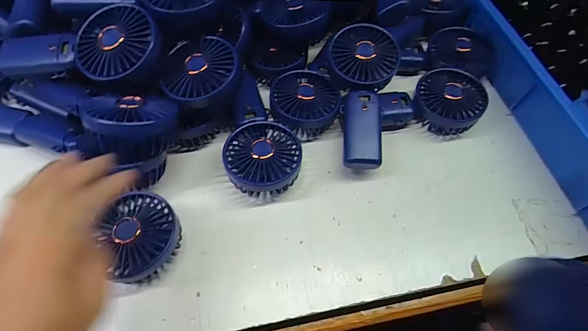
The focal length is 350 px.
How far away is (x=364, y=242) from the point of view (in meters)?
0.383

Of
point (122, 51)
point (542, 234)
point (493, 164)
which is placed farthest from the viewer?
point (493, 164)

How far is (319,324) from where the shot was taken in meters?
0.364

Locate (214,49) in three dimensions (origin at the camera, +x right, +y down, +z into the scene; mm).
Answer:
(-86, -126, 381)

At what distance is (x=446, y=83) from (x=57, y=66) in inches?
17.75

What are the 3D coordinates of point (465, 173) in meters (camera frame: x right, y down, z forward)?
(0.215, 0.010, 0.439)

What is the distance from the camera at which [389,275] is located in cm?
36.5

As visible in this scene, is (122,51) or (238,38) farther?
(238,38)

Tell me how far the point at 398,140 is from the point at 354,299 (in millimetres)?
205

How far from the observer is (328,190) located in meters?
0.412

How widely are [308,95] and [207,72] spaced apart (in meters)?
0.122

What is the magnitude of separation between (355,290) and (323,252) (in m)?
0.050

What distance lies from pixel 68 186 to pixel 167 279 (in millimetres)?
156

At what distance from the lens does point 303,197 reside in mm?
407

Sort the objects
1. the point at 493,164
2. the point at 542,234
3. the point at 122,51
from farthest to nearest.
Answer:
the point at 493,164, the point at 542,234, the point at 122,51

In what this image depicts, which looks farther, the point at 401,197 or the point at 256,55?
the point at 256,55

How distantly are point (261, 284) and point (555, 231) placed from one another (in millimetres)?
332

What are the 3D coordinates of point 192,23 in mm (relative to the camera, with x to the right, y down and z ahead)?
(-114, -160, 395)

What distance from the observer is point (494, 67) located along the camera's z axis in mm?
499

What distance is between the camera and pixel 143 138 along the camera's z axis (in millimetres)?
334

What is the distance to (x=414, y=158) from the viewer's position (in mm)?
443

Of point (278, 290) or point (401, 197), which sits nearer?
point (278, 290)

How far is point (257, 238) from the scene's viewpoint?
383mm
